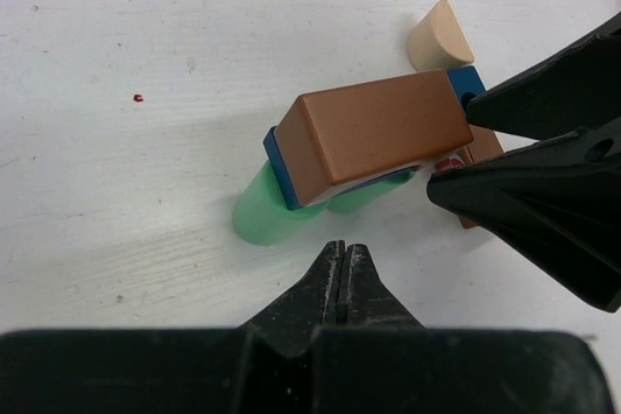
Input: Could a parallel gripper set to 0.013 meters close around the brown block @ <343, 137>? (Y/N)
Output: N
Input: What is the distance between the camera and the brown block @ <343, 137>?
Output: 0.138 meters
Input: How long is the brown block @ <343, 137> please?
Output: 0.064 meters
